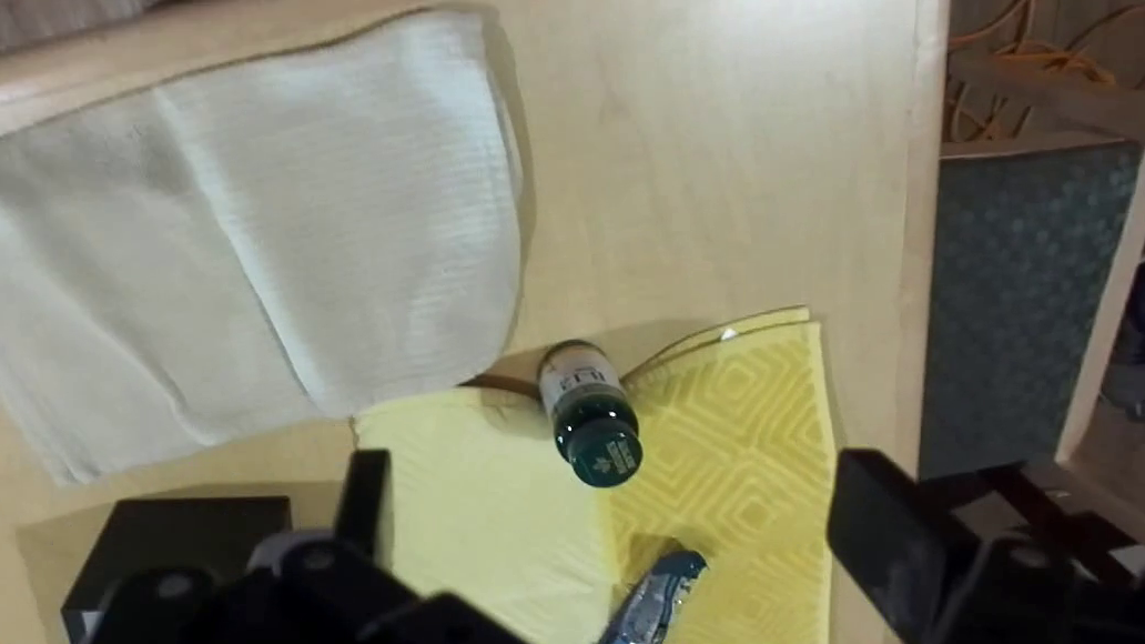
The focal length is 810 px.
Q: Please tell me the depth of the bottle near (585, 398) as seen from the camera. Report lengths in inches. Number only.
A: 18.6
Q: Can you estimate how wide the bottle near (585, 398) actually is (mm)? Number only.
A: 45
